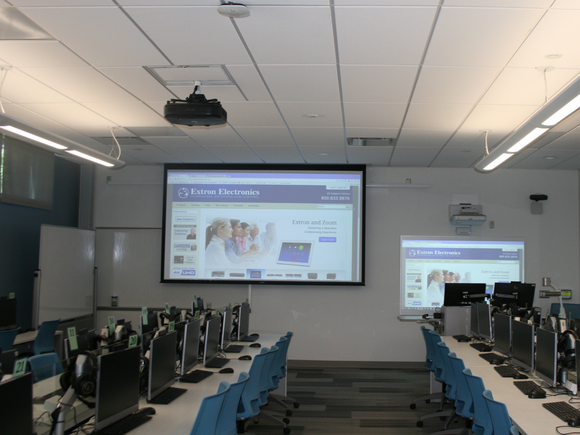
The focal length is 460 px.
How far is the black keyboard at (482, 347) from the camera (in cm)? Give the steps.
Edges: (470, 345), (492, 348)
True span: about 25.4 cm
Span in pixels = sqrt((492 - 470)^2 + (348 - 345)^2) = 22 px
Distance = focal length * true span / span in pixels = 460 * 25.4 / 22 = 531.1 cm
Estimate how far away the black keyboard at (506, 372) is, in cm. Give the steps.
Edges: (494, 370), (518, 372)
True span: about 21.9 cm
Span in pixels = sqrt((518 - 494)^2 + (372 - 370)^2) = 24 px
Distance = focal length * true span / span in pixels = 460 * 21.9 / 24 = 419.8 cm
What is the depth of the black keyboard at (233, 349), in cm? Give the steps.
Edges: (223, 349), (242, 349)
True span: about 20.6 cm
Span in pixels = 242 - 223 = 19 px
Distance = focal length * true span / span in pixels = 460 * 20.6 / 19 = 498.7 cm
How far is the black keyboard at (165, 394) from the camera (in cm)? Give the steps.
Edges: (147, 401), (187, 390)
True span: about 29.4 cm
Span in pixels = sqrt((187 - 147)^2 + (401 - 390)^2) = 41 px
Distance = focal length * true span / span in pixels = 460 * 29.4 / 41 = 329.9 cm
